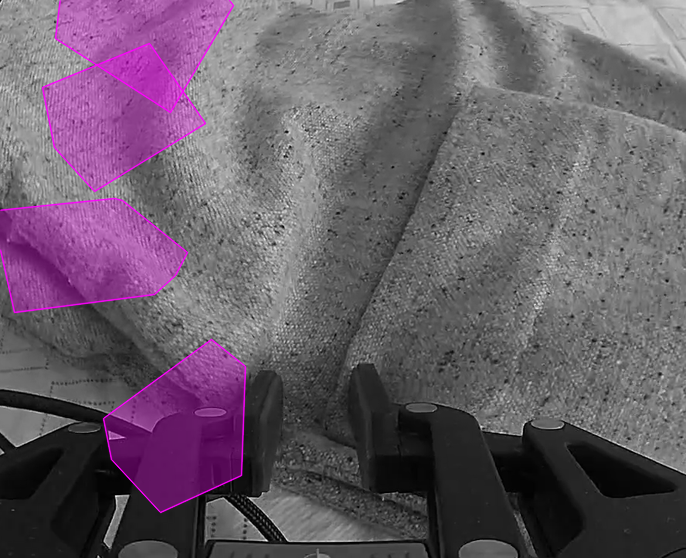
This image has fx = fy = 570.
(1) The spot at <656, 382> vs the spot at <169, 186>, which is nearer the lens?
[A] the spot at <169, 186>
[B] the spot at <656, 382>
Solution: [B] the spot at <656, 382>
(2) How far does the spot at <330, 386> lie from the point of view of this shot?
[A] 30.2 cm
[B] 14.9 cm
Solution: [B] 14.9 cm
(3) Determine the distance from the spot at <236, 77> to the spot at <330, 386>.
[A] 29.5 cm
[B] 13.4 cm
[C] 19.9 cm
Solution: [B] 13.4 cm
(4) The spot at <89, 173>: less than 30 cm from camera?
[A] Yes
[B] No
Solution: [A] Yes
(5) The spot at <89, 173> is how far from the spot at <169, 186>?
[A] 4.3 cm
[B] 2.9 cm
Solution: [B] 2.9 cm
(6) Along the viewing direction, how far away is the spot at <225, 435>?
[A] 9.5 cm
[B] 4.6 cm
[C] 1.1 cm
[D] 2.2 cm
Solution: [A] 9.5 cm
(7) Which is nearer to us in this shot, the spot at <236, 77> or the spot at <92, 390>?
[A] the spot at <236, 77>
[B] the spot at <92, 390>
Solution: [B] the spot at <92, 390>
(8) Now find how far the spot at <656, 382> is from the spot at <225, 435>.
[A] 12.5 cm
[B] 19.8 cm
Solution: [A] 12.5 cm
